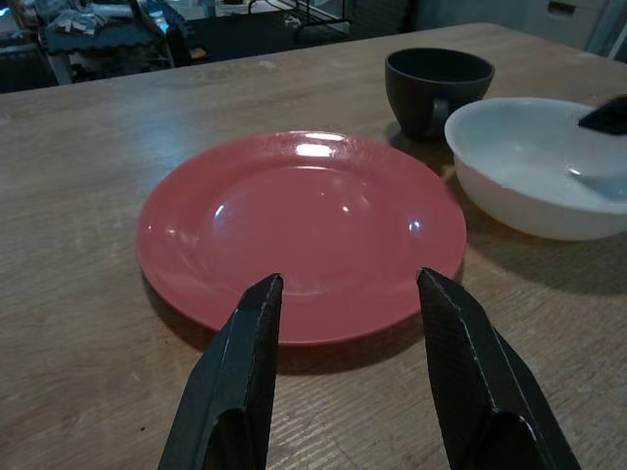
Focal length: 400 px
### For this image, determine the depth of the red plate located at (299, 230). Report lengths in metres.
0.271 m

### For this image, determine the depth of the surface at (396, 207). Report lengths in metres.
0.289 m

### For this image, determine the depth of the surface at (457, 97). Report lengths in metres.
0.322 m

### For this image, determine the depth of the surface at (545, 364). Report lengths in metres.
0.199 m

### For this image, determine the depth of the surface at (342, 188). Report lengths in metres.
0.308 m

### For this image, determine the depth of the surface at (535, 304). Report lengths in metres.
0.229 m

